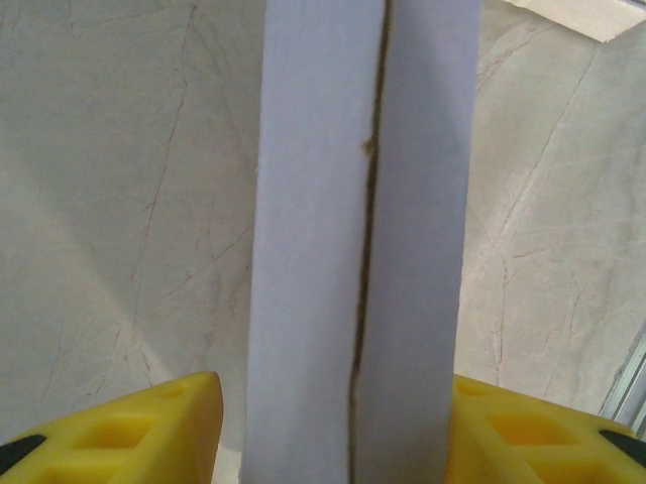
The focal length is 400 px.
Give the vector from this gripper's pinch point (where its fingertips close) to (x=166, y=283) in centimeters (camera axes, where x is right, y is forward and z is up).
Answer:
(-7.4, 9.9, 1.6)

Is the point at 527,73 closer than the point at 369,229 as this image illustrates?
No

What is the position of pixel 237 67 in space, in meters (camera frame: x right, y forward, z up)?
(-0.039, 0.191, 0.085)

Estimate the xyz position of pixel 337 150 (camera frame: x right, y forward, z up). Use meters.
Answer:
(0.003, 0.065, 0.015)

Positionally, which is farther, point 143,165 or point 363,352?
point 143,165

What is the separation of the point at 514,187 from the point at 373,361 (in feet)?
0.554

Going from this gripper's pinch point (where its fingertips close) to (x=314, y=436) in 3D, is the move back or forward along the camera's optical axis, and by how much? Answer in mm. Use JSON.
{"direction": "back", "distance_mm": 25}

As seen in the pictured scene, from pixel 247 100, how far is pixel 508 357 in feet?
0.605

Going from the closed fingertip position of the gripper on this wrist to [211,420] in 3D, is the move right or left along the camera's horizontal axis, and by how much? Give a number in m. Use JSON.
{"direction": "left", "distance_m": 0.024}

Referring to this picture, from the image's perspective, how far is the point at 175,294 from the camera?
0.629 feet

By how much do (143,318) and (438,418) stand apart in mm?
161

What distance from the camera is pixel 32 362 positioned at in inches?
7.42

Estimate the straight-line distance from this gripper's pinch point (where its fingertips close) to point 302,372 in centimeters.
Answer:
2.9

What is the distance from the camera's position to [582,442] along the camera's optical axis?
6.0cm

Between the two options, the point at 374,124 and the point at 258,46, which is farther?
the point at 258,46

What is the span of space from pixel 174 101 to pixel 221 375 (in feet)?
0.444

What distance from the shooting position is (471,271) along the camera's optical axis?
201 millimetres

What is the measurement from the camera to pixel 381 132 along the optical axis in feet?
0.213

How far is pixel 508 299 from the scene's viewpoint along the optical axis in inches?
7.96

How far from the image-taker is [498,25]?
19.8 cm

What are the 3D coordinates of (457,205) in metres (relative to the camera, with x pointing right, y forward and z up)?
(0.024, 0.067, 0.006)

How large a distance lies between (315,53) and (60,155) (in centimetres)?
17.3

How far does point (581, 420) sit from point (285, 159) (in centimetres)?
6.7

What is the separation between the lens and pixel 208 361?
0.635 feet

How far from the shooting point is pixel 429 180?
6.6 cm
